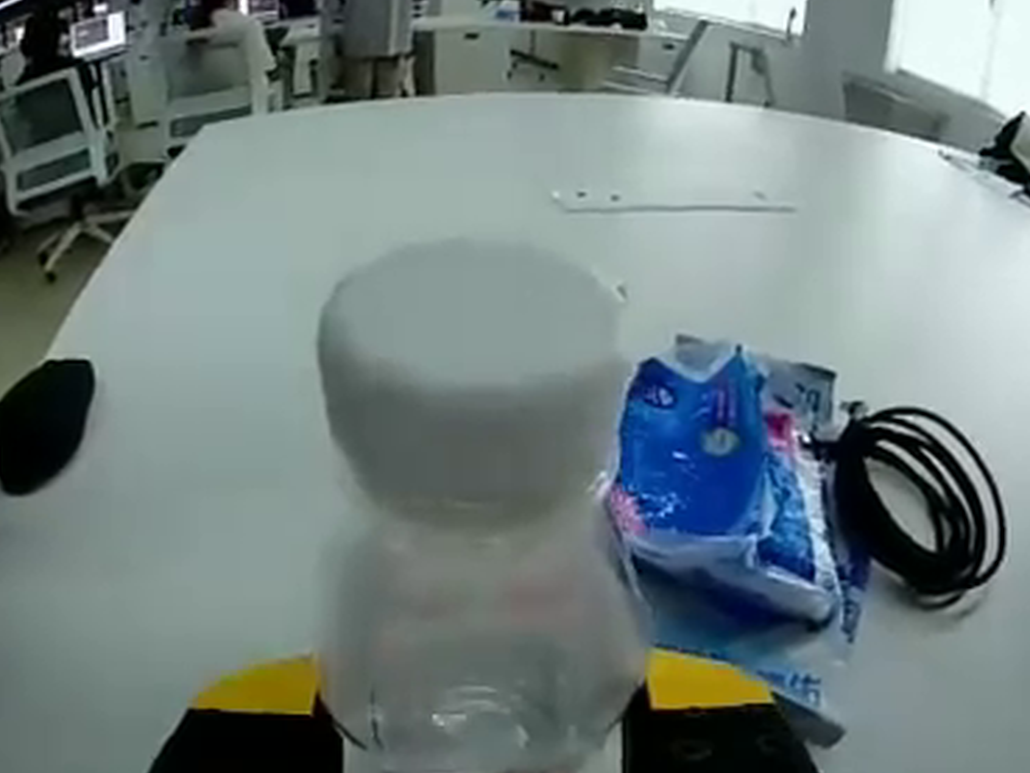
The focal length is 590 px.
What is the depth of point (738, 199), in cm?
58.5
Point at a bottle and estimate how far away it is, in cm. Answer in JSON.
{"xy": [481, 654], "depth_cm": 7.1}
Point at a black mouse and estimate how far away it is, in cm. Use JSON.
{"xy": [40, 417], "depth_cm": 26.7}
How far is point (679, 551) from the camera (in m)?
0.200
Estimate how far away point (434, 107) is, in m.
0.876
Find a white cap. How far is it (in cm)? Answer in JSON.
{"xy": [475, 372], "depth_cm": 5.3}
